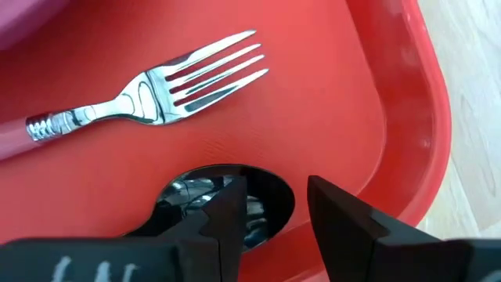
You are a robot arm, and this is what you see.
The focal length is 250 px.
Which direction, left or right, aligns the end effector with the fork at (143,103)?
left
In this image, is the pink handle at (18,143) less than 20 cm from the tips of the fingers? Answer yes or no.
yes
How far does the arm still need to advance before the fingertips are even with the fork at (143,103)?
0.019 m
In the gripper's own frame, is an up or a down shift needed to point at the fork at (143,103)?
up
